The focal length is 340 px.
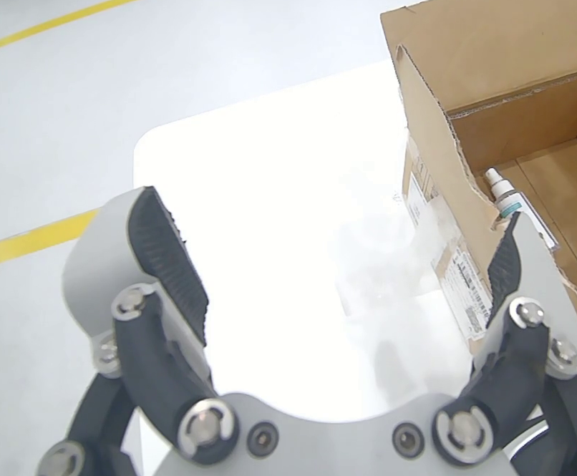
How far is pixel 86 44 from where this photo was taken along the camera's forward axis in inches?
71.29

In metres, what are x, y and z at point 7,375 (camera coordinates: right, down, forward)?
(-0.906, 0.442, 1.219)

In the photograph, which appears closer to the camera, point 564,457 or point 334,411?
point 564,457

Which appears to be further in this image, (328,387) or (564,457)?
(328,387)

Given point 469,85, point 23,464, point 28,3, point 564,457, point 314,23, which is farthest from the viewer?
point 28,3

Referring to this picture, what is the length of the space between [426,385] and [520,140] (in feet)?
1.146

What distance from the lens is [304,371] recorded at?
0.440 metres

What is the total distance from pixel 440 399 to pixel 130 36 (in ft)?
7.207

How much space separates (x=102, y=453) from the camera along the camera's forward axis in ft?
0.256

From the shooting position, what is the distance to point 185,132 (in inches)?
24.85

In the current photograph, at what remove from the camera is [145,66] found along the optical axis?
1.652 meters

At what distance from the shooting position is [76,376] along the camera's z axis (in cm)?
116.9

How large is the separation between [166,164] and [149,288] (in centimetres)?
56.7

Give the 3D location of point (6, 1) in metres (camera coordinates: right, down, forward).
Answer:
(-1.872, -1.539, 2.189)

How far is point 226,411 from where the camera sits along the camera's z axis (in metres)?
0.067

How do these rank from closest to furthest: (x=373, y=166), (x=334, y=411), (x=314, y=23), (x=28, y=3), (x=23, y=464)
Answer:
(x=334, y=411)
(x=373, y=166)
(x=23, y=464)
(x=314, y=23)
(x=28, y=3)

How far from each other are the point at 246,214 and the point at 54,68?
188.2 cm

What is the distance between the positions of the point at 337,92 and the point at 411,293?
0.378 meters

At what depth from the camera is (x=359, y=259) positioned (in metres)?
0.476

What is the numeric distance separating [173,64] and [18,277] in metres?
1.085

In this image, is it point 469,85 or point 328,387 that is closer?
point 469,85

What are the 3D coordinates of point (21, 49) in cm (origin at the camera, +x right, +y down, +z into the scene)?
(-150.2, -104.7, 191.9)

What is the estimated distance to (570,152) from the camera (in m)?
0.450
